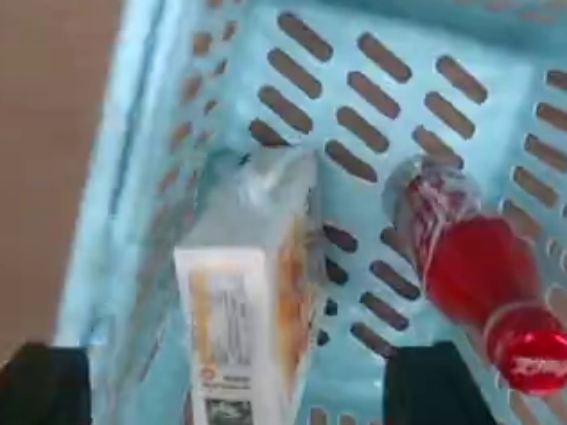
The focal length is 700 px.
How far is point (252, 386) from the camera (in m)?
0.24
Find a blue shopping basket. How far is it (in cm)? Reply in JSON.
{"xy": [370, 9], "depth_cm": 39.1}
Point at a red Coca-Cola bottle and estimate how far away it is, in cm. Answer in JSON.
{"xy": [478, 269], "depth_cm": 28.5}
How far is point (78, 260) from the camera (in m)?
0.23
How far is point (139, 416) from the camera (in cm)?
35.5
